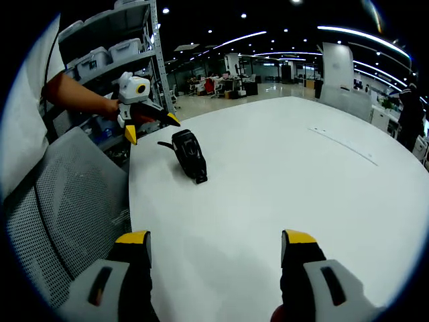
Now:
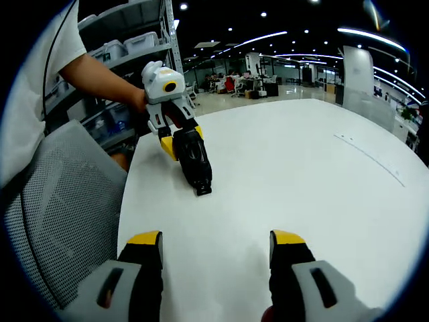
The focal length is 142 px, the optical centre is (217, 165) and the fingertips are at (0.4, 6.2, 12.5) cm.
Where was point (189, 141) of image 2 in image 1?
[187, 141]
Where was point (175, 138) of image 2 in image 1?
[174, 139]
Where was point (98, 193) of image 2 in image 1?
[105, 193]
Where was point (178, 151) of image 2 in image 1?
[178, 149]
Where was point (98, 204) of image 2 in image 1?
[106, 202]
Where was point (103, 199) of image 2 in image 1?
[110, 198]
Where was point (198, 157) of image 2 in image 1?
[195, 153]
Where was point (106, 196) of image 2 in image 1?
[112, 194]
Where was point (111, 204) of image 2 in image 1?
[118, 202]
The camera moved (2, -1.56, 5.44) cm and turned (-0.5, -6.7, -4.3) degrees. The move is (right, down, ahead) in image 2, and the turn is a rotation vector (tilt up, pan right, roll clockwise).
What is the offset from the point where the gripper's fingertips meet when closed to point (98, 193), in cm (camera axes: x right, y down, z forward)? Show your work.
In image 1: (105, 193)
Lens distortion: too large to triangulate
Depth ≈ 19.7 cm
Right of the camera ≈ -22.6 cm
Down from the camera ≈ 5.3 cm
Offset = (right, down, depth) - fingertips = (-22.6, 5.3, 19.7) - (0.4, 6.2, 12.5) = (-23.0, -0.9, 7.2) cm
Is that point where the fingertips would close? no
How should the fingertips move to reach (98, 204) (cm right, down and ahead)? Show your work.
In image 1: (106, 202)
Lens distortion: too large to triangulate
Depth ≈ 18.3 cm
Right of the camera ≈ -21.7 cm
Down from the camera ≈ 7.0 cm
Offset = (right, down, depth) - fingertips = (-21.7, 7.0, 18.3) - (0.4, 6.2, 12.5) = (-22.1, 0.8, 5.8) cm
Is that point where the fingertips would close? no
